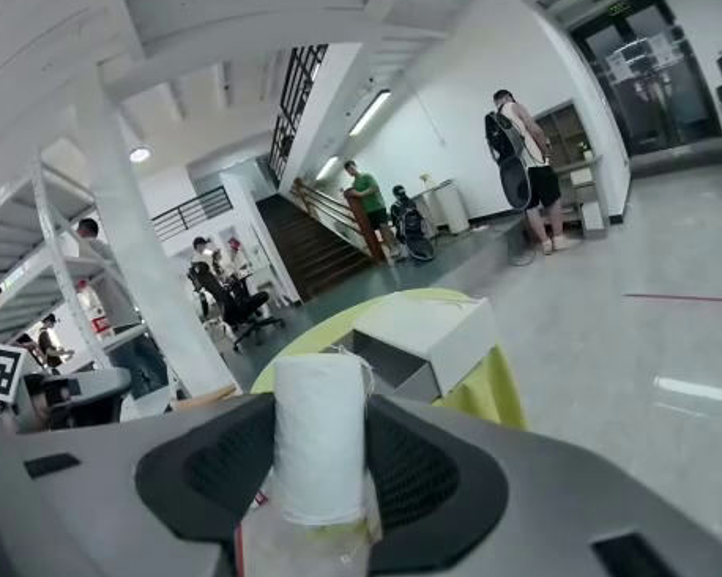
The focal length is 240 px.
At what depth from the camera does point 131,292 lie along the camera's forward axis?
933 millimetres

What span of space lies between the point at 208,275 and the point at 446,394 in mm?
2720

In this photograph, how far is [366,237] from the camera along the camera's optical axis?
3.682 metres

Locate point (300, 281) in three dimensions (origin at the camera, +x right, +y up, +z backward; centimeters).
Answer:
(-86.5, 9.9, -329.8)

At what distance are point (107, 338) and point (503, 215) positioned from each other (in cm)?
405.0

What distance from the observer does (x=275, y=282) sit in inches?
147.02

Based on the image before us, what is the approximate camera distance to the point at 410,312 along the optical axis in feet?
1.492

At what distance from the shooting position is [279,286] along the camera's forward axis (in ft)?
12.022

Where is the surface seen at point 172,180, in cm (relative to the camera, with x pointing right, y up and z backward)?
(-551.8, 321.2, -524.7)

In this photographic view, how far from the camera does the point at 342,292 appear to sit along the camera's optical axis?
306.3 cm

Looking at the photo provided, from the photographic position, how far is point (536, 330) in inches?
53.78

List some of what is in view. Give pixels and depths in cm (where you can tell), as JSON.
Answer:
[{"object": "clear wrapper", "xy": [320, 420]}, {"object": "box", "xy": [429, 342], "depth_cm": 33.4}]

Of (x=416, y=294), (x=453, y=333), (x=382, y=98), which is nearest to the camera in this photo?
(x=453, y=333)

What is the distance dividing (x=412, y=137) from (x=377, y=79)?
1.070 meters

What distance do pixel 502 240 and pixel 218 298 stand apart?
3.116 metres

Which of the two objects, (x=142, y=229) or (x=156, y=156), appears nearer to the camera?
(x=142, y=229)

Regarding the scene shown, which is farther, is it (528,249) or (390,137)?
(390,137)

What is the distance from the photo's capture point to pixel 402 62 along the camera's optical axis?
8.601 ft
